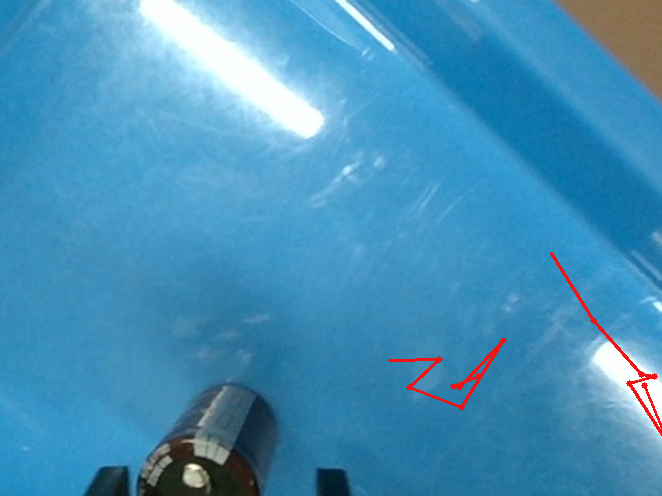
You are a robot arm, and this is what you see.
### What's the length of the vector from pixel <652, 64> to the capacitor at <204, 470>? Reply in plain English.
It's about 16.0 cm.

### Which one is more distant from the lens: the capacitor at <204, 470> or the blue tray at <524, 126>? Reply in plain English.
The blue tray is the farther one.

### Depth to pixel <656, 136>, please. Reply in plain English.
Somewhere near 15.7 cm.

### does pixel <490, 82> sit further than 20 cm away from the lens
no

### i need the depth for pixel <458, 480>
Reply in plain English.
Roughly 19.6 cm from the viewpoint.

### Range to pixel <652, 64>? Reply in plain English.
Approximately 18.8 cm.

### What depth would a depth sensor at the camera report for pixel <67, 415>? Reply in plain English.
The depth is 19.6 cm.

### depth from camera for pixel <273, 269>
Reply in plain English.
19.2 cm, roughly.

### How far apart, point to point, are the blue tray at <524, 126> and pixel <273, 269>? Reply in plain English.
Looks like 7.9 cm.

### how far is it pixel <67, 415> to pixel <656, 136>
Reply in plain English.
Around 18.0 cm.

